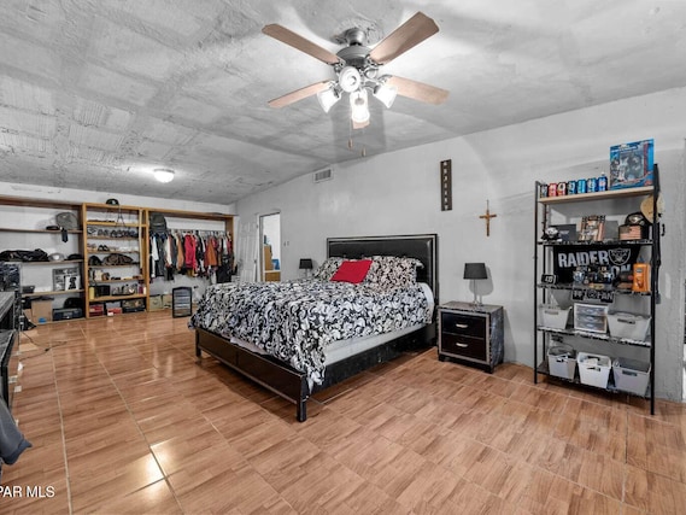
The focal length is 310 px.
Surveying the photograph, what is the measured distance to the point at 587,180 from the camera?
254cm

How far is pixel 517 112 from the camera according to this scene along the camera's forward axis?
2914 mm

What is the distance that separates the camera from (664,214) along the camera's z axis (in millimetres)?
2405

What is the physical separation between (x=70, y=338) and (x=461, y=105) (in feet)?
18.3

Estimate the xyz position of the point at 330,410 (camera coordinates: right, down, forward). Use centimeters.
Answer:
(-8, 115, 238)

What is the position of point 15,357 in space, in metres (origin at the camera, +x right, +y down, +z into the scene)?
(-3.60, 1.10, 3.64)

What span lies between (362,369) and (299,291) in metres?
0.94

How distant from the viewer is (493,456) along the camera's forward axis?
1.80 meters

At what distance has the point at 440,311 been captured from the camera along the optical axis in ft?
10.8

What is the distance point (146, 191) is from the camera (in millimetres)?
6076

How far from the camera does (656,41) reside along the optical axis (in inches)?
72.7

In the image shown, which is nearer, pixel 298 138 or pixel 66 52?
pixel 66 52

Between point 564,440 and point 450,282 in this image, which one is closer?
point 564,440

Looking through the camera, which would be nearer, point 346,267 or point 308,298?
point 308,298

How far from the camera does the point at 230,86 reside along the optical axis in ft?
8.37

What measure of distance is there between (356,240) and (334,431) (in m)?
2.92

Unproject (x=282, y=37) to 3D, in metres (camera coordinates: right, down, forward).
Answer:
(-0.30, -1.10, 1.59)

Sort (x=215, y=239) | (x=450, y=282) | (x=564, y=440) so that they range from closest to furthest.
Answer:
(x=564, y=440) < (x=450, y=282) < (x=215, y=239)

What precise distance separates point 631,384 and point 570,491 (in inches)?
52.9

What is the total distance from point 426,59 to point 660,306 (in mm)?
2691

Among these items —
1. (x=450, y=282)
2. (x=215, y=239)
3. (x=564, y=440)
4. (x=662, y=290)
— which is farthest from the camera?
(x=215, y=239)

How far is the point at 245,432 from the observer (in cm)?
213

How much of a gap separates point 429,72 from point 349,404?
8.48 ft
